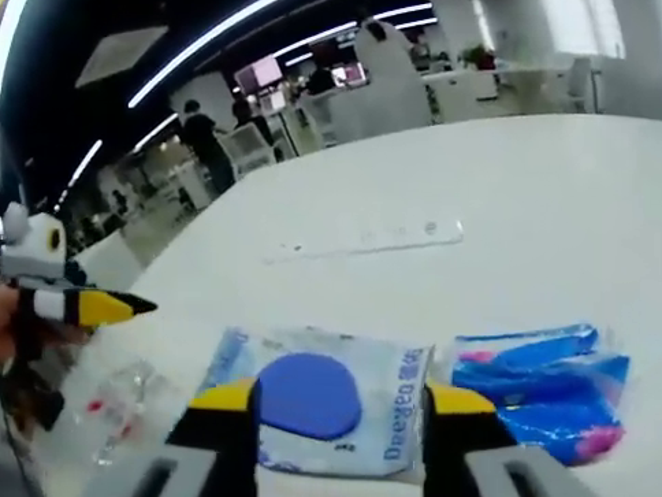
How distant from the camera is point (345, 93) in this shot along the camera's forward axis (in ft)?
3.678

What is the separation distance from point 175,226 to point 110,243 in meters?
2.604

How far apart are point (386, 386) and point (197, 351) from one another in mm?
249

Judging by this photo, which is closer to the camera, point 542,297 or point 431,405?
point 431,405

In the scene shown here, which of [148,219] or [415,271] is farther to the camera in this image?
[148,219]

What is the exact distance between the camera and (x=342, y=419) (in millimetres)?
183

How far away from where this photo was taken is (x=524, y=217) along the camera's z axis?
0.307m

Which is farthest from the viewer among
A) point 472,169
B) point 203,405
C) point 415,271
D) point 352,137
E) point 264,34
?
point 264,34

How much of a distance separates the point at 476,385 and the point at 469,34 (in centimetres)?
583.5

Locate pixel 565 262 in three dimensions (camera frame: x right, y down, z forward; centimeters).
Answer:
(24.3, 1.1, 22.5)

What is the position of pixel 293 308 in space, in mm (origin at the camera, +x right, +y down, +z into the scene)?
(-44, 70, 327)

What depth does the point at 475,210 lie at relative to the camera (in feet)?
1.176

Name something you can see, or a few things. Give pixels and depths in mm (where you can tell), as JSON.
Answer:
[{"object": "wipes pack", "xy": [312, 400], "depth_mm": 206}, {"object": "table", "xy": [572, 203], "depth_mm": 287}, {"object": "blue packet", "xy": [551, 386], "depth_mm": 127}, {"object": "clear plastic packet", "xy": [121, 421]}]

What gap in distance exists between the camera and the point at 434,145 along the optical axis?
62.5 centimetres

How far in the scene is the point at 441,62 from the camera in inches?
167.96

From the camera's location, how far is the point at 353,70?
2705 mm

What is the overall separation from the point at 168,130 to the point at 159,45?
7.310 ft

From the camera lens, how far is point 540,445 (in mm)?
107
